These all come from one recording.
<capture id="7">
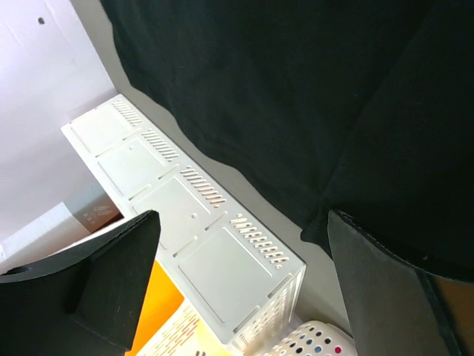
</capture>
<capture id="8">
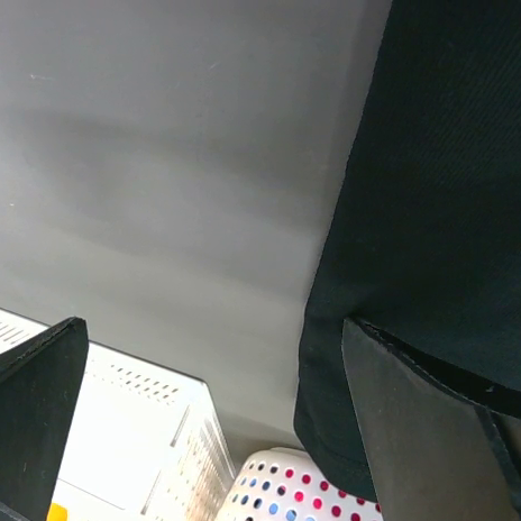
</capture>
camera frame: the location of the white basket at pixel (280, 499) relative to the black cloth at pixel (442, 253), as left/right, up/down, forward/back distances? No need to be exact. Left 1 centimetre, then down 15 centimetres, then forward 16 centimetres
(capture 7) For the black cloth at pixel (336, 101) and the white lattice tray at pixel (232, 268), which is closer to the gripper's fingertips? The black cloth
